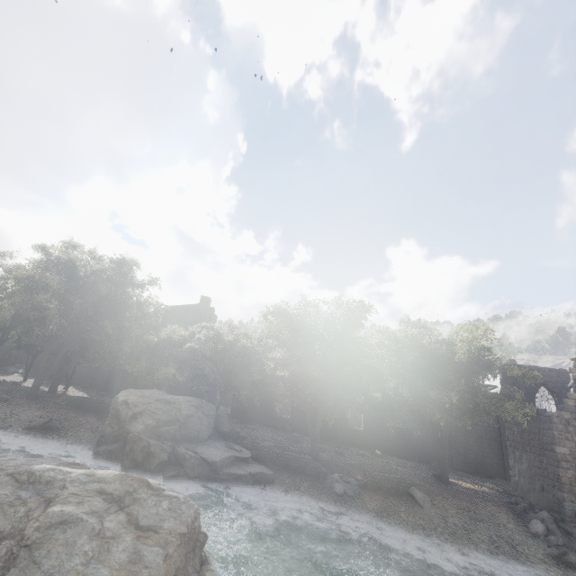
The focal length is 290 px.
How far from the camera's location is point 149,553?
6.77m

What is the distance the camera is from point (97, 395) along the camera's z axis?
1112 inches

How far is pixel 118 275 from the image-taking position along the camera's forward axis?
24547 millimetres

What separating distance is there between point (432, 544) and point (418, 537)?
595 mm

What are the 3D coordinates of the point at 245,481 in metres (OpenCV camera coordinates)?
(-2.30, 10.45, 15.52)

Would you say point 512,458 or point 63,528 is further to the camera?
point 512,458

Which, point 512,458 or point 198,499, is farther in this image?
point 512,458

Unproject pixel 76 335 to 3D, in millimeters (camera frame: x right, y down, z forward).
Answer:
(-17019, 3794, 23125)

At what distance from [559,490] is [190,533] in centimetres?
2221

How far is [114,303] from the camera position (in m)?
22.2

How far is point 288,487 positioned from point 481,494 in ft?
45.5

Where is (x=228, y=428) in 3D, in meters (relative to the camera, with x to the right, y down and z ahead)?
(-4.21, 9.90, 20.25)

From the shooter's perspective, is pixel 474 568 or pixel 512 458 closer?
pixel 474 568

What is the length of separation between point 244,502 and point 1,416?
1516 centimetres

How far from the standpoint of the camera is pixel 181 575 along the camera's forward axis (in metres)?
6.95

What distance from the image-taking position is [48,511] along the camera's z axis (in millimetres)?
7039

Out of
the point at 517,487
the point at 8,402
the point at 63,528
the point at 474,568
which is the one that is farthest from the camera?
the point at 517,487

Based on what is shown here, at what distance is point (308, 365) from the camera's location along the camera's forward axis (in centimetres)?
1880

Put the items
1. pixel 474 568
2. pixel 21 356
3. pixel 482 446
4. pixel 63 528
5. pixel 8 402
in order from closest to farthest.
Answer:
pixel 63 528, pixel 474 568, pixel 8 402, pixel 482 446, pixel 21 356

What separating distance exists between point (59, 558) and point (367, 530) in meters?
13.0

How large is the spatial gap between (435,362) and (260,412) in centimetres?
2163

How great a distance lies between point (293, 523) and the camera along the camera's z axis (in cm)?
1355

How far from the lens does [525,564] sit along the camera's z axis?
43.8 feet
